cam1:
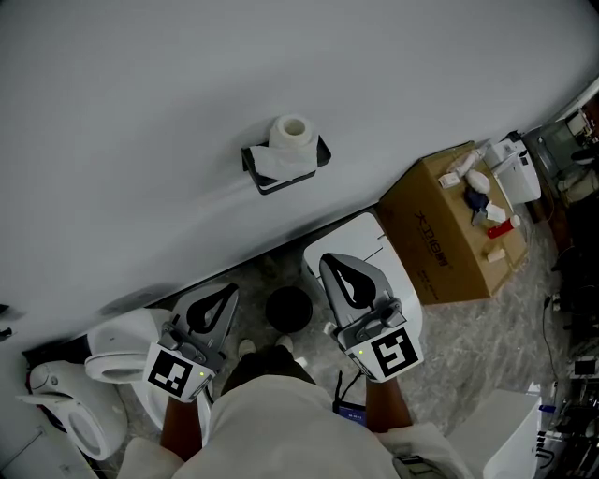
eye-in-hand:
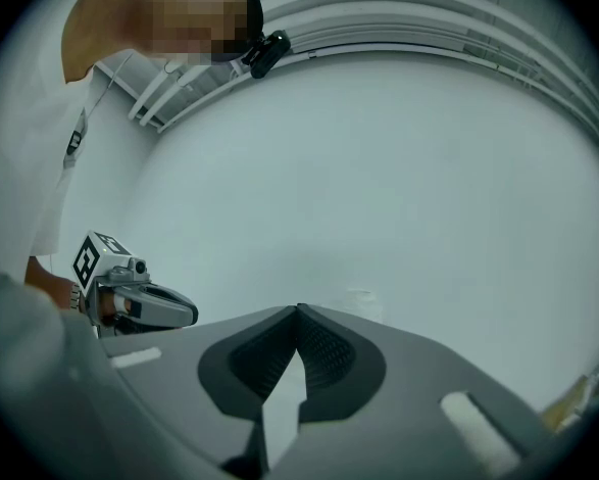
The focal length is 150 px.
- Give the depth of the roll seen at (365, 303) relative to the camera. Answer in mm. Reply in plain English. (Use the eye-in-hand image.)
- The roll seen at (365, 303) has a depth from the camera of 329 mm.
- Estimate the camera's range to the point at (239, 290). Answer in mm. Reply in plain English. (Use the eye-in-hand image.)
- The camera sees the point at (239, 290) at a depth of 437 mm.
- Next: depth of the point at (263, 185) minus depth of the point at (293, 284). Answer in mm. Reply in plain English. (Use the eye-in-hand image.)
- The point at (263, 185) is farther from the camera than the point at (293, 284) by 124 mm.
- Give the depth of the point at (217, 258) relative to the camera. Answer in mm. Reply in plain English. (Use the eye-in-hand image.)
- Relative to the camera, the point at (217, 258) sits at a depth of 497 mm.
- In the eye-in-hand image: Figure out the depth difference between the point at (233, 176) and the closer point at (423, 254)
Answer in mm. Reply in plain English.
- Relative to the camera, the point at (233, 176) is deeper than the point at (423, 254) by 271 mm.
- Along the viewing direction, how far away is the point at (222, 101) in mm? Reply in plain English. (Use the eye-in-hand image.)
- The distance between the lens and the point at (222, 101) is 948 mm.
